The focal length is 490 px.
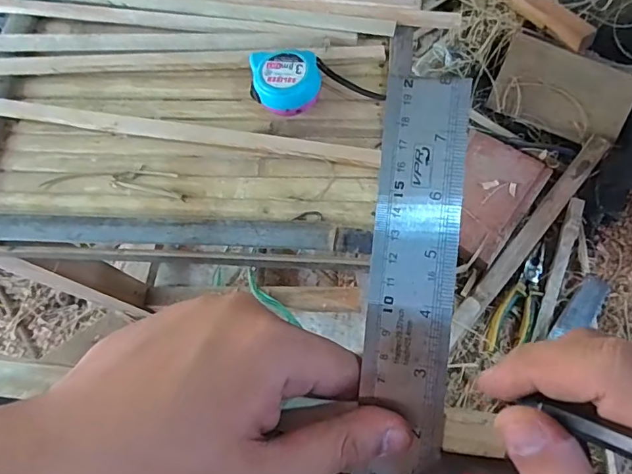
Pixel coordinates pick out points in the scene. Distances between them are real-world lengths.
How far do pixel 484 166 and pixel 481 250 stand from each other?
0.131m

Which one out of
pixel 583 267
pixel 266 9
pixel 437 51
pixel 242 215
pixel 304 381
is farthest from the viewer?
pixel 437 51

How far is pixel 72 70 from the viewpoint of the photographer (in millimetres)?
468

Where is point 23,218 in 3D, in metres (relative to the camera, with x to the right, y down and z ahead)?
(-0.242, -0.016, 0.420)

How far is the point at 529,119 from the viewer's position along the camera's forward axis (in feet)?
2.499

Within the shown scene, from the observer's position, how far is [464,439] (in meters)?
0.205

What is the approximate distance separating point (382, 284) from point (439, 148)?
6.4cm

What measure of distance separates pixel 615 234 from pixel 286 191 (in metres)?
0.559

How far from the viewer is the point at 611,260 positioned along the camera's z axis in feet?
2.313

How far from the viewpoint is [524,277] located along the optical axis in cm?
70.6

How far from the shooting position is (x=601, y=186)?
2.344 ft

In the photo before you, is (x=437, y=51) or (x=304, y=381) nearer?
(x=304, y=381)

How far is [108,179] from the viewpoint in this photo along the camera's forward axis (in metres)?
0.438

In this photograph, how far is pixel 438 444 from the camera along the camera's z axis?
0.206 metres

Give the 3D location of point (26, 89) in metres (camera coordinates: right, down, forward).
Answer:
(-0.272, -0.140, 0.472)

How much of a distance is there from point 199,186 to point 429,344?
0.281m

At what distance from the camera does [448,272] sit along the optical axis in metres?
0.206

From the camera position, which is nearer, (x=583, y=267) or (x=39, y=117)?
(x=39, y=117)

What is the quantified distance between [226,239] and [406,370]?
0.233 m

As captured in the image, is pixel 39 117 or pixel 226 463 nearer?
pixel 226 463

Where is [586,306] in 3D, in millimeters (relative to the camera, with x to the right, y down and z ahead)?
(386, 99, 681)

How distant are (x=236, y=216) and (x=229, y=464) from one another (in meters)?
0.260

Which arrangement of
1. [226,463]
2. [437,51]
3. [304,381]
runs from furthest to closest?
1. [437,51]
2. [304,381]
3. [226,463]
